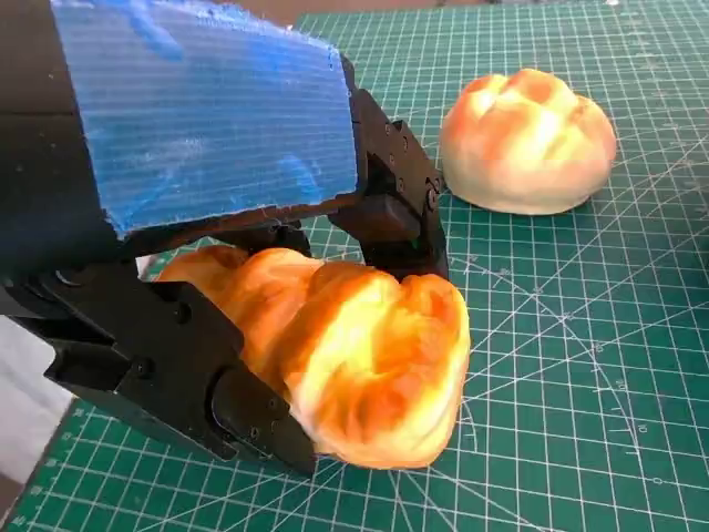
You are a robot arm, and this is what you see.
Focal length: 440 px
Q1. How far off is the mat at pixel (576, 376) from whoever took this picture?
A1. 157 millimeters

